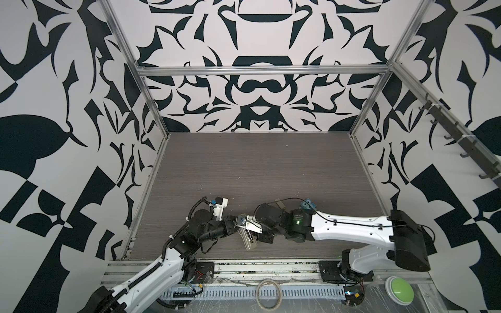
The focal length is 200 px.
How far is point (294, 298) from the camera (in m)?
0.708
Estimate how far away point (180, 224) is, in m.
0.650
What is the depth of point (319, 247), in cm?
80.9
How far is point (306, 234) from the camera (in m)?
0.528
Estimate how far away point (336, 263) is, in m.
0.772
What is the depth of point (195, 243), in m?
0.650
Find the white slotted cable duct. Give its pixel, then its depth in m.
(317, 292), 0.721 m
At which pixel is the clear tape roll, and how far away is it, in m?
(280, 295), 0.694 m
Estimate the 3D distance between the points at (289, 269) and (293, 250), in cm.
7.1
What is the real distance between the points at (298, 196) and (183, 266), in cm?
58.5
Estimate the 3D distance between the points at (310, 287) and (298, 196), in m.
0.369
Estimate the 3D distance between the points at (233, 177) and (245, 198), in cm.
13.4
